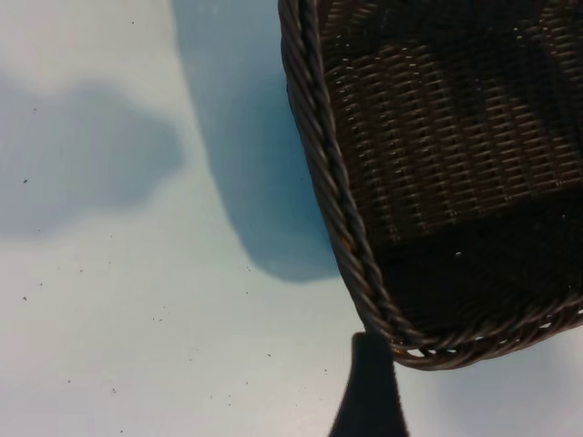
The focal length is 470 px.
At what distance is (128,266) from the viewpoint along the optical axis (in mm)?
287

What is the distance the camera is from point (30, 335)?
26.8cm

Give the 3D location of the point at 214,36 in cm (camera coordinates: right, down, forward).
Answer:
(-5.6, -11.5, 32.2)

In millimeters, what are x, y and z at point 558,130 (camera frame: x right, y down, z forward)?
(195, -57, 355)

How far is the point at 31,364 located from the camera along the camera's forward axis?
266 millimetres

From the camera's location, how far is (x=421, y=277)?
0.970ft

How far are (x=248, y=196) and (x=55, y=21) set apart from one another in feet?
0.52

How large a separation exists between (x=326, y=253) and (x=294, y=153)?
73 millimetres

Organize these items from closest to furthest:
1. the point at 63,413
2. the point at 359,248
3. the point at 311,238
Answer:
the point at 359,248
the point at 63,413
the point at 311,238

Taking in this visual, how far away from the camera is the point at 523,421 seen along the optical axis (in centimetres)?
35.4

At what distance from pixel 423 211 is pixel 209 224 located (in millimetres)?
147

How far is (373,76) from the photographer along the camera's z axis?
0.33 metres

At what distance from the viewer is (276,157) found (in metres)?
0.32

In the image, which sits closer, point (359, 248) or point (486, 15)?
point (359, 248)

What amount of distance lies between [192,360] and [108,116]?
0.16 meters

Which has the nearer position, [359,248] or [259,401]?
[359,248]

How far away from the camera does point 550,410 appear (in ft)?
1.19

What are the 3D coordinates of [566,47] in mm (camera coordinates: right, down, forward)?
(204, -120, 361)

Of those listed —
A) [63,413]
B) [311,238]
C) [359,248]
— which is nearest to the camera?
[359,248]

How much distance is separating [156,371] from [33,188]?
130mm

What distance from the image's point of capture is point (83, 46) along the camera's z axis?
296mm

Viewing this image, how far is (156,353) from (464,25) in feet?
1.00
